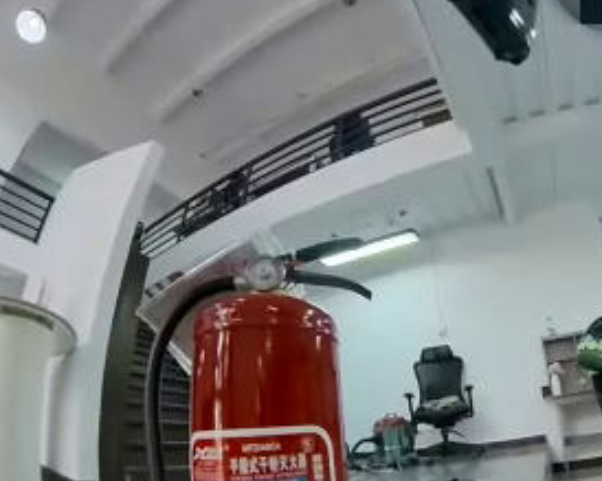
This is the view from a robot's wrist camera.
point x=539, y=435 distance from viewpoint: 2.04 metres
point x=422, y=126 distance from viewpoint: 3.28 metres
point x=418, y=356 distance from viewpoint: 3.20 metres
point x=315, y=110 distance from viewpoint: 6.57 metres
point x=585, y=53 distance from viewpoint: 1.72 metres
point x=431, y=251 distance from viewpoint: 3.68 metres
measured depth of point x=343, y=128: 3.91 metres
